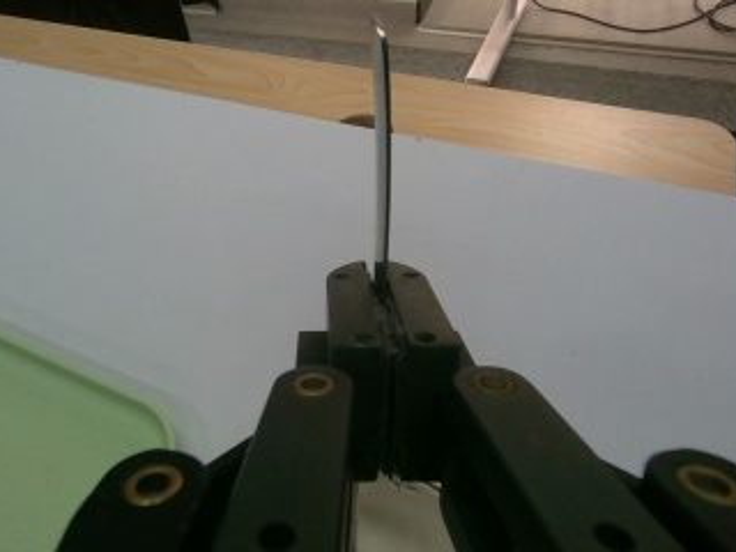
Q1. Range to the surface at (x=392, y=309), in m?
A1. 0.095 metres

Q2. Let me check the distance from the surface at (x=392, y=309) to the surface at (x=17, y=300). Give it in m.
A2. 0.290 metres

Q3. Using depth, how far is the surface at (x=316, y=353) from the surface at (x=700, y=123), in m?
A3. 0.388 metres

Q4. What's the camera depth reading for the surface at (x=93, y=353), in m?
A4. 0.263 metres

